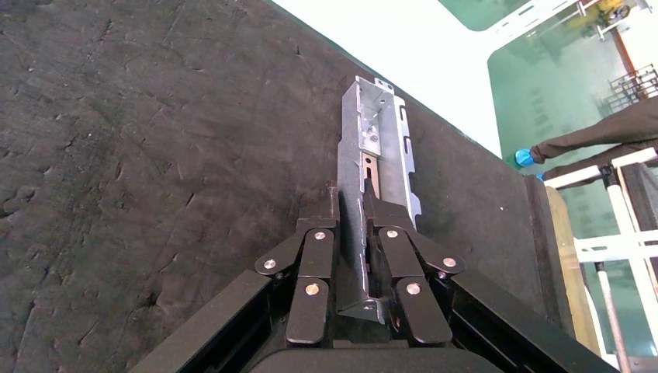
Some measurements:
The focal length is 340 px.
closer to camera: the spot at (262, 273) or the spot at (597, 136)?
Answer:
spot at (262, 273)
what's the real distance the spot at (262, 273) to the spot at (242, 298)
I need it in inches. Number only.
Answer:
0.5
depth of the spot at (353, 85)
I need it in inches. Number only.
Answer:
7.6
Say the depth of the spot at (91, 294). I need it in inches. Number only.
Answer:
4.1
